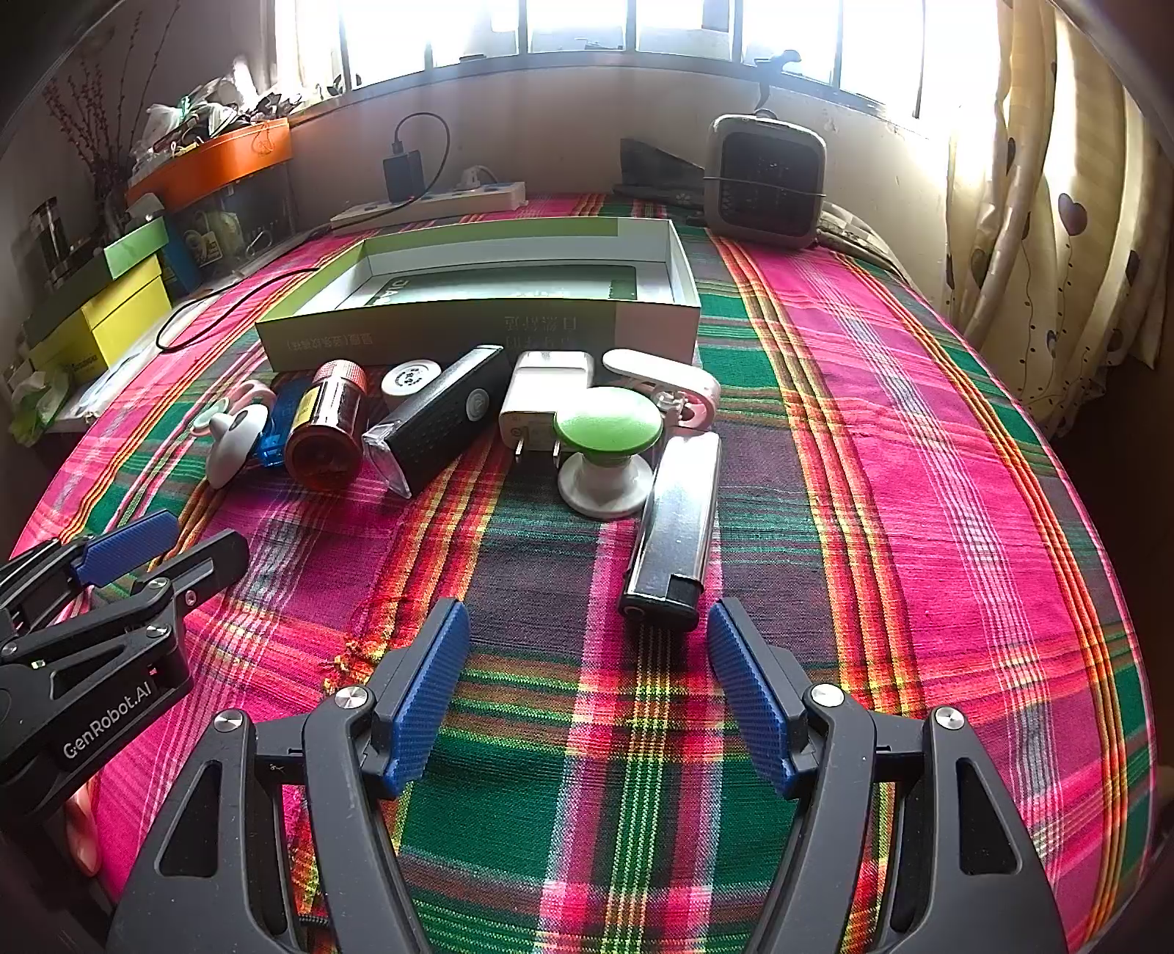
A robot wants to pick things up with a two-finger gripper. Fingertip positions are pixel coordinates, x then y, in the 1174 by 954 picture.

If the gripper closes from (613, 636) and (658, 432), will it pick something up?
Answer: Yes

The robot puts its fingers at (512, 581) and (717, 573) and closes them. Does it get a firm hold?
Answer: No

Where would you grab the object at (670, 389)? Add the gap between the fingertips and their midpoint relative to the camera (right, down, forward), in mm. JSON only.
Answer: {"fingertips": [[506, 465], [759, 490]], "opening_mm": 88, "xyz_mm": [16, -5, 151]}

